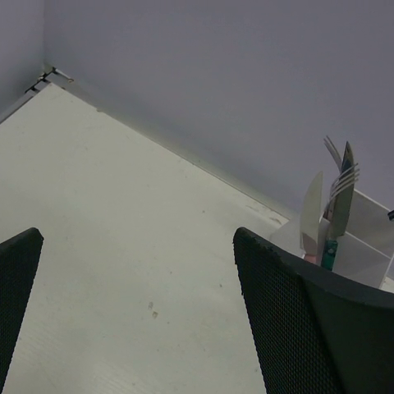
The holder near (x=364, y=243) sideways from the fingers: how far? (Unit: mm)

right by 254 millimeters

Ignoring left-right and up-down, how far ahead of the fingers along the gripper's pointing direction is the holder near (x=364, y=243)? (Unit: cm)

12.3 centimeters

